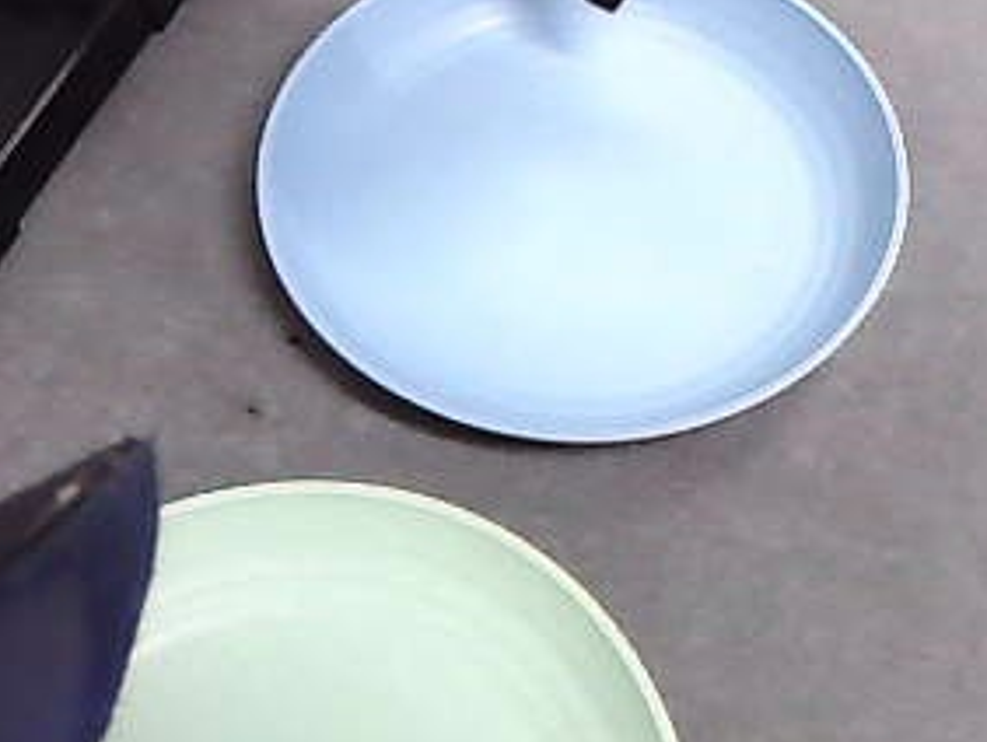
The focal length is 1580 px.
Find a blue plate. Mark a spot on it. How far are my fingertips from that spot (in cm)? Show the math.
Where the fingertips would meet: pixel (694, 484), depth ~ 13.3 cm
Blue plate: pixel (572, 222), depth ~ 50.3 cm
Forward = object depth - fingertip depth = 50.3 - 13.3 = 37.0 cm
Right of the fingertips ~ -3.9 cm
Down from the fingertips ~ -0.8 cm
Total distance = sqrt(forward**2 + right**2 + down**2) = sqrt(37.0**2 + (-3.9)**2 + (-0.8)**2) = 37.2 cm
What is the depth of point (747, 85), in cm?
53.9
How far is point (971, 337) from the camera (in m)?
0.489
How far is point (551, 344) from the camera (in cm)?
47.5
